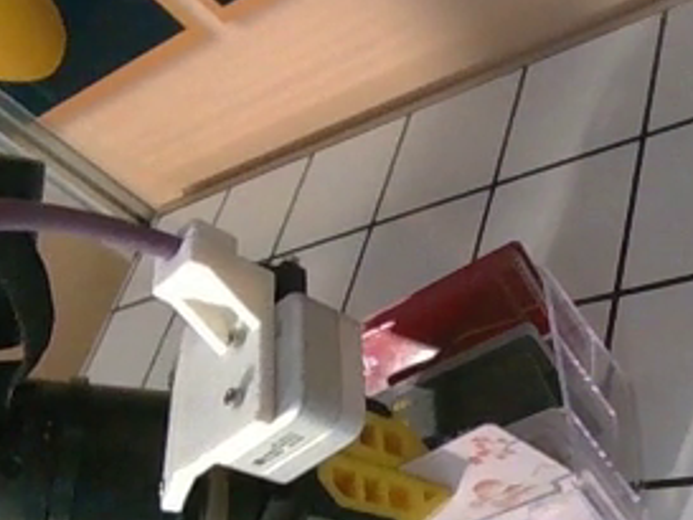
Quick one: depth of the spot at [69, 257]? Measure in mm.
Answer: 946mm
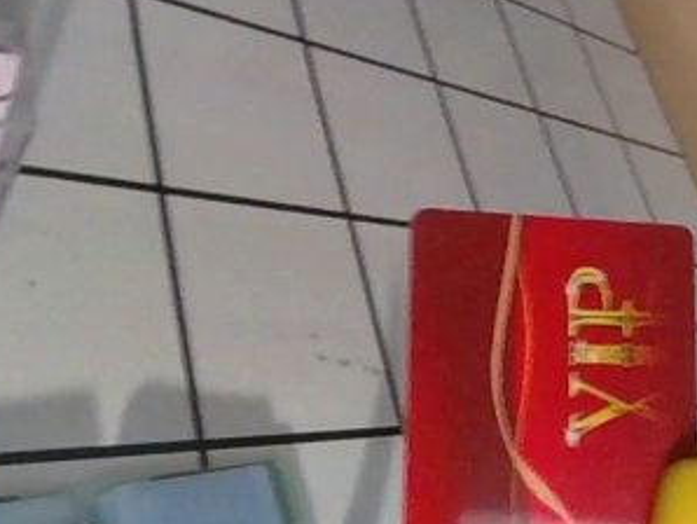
Quick one: depth of the spot at [651, 33]? Measure in mm.
Answer: 818mm
